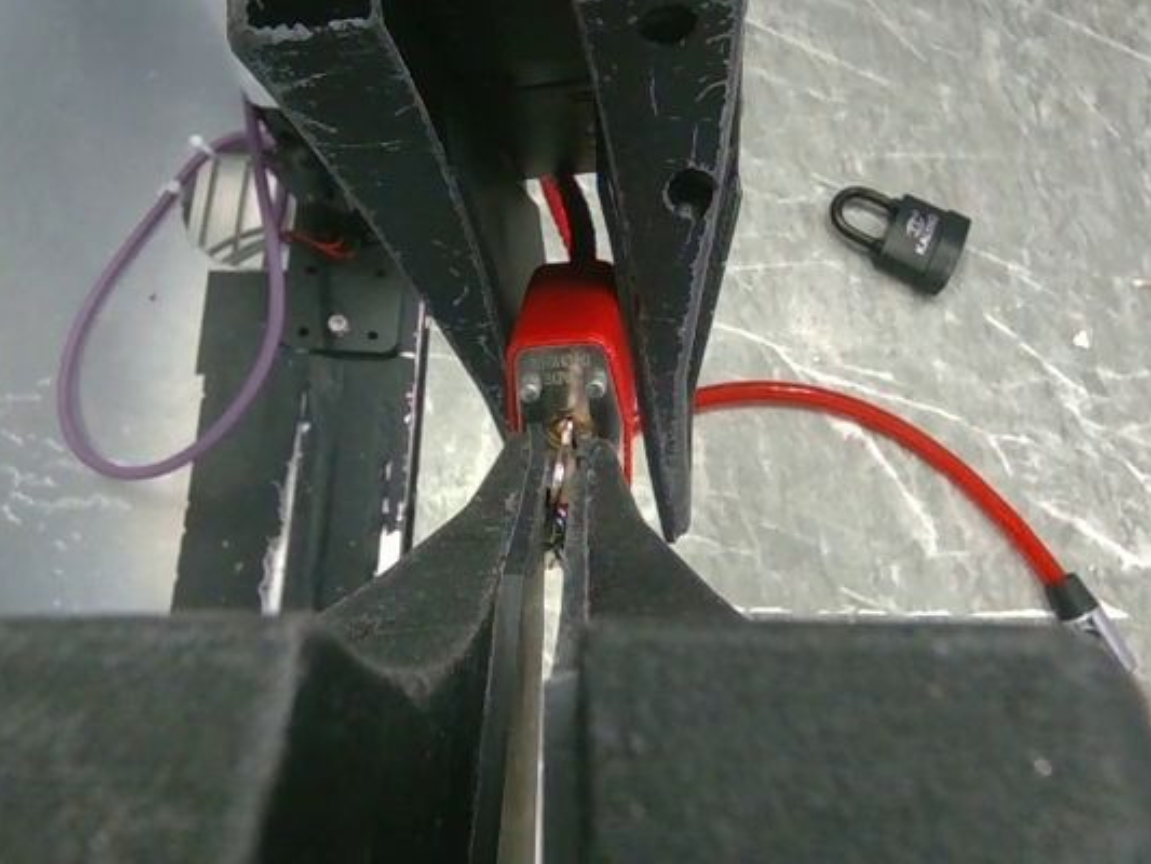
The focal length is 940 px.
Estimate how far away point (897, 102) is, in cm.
67.8
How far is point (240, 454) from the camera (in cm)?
52.7
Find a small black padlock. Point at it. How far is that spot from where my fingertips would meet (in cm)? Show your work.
Where the fingertips would meet: pixel (565, 459), depth ≈ 14.9 cm
Small black padlock: pixel (918, 249), depth ≈ 60.8 cm
Forward = object depth - fingertip depth = 60.8 - 14.9 = 45.9 cm
Right of the fingertips ≈ 21.1 cm
Down from the fingertips ≈ -7.8 cm
Straight-line distance = √(forward² + right² + down²) = √(45.9² + 21.1² + (-7.8)²) = 51.1 cm
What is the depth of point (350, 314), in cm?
55.9
